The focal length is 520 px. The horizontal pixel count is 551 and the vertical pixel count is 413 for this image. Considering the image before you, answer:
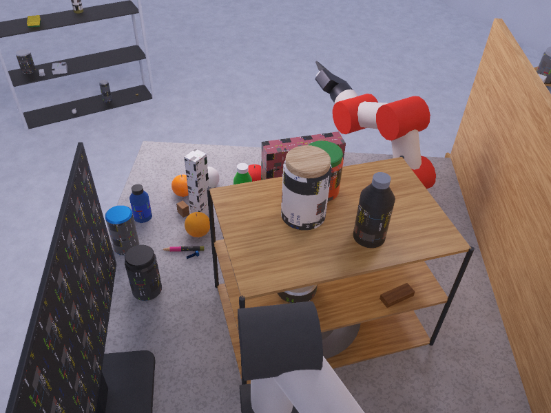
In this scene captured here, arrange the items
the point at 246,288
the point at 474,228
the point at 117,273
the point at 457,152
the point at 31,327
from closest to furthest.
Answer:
1. the point at 31,327
2. the point at 246,288
3. the point at 117,273
4. the point at 474,228
5. the point at 457,152

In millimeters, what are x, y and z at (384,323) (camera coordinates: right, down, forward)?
(252, 270, 1191)

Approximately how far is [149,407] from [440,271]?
0.77m

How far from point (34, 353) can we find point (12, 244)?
1.83 meters

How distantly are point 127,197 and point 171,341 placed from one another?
0.51 m

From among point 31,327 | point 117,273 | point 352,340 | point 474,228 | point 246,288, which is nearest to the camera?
point 31,327

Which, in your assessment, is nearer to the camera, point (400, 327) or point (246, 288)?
point (246, 288)

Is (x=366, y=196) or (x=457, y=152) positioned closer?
(x=366, y=196)

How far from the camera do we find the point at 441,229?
979 mm

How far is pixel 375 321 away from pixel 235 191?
18.02 inches

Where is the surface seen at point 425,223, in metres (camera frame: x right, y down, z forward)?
(0.288, 0.032, 0.990)

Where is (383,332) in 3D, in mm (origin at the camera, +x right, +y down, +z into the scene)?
(247, 287, 1172)

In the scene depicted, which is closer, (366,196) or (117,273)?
(366,196)

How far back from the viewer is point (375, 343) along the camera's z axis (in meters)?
1.15

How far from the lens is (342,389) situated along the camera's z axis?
68.2cm

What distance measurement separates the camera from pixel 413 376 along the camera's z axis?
110.3 centimetres

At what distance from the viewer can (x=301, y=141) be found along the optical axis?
126.2cm

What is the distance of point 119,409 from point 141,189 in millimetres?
560

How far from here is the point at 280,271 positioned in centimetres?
89.3

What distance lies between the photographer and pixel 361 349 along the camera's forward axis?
1139 millimetres

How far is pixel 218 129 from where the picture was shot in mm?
2936

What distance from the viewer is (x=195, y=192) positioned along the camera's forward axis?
53.83 inches

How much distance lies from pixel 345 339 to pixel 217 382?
11.51 inches
